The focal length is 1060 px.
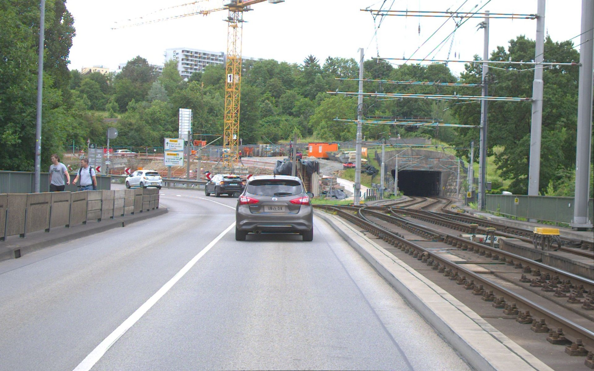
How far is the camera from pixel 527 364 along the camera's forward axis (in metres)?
7.82

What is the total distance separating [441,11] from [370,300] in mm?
31323

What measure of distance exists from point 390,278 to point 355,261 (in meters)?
3.06

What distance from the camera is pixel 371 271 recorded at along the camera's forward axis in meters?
16.7

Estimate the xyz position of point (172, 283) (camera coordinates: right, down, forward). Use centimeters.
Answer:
(-167, 137, 1439)

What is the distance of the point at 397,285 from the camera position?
1461 centimetres

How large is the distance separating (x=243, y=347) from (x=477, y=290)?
19.6 ft

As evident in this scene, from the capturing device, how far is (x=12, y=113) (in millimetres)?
31573

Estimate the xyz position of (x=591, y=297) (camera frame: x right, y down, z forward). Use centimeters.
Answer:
(382, 149, 1368)

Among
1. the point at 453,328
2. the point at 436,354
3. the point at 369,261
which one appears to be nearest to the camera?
the point at 436,354

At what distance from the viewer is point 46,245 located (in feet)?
64.1

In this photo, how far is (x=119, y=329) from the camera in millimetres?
10022

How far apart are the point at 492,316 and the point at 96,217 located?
53.6ft

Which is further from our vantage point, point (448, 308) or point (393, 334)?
point (448, 308)

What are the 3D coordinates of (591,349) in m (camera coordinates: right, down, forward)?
(2.56, 1.44, 9.15)

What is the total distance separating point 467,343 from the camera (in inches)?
355

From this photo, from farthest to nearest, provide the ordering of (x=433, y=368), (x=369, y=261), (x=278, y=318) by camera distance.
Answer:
(x=369, y=261) → (x=278, y=318) → (x=433, y=368)

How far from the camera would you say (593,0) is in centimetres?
3157

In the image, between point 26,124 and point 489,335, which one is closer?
point 489,335

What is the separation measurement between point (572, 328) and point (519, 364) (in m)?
2.46

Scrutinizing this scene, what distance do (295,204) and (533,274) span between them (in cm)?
700

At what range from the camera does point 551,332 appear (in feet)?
34.2

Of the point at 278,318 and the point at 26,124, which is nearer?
the point at 278,318
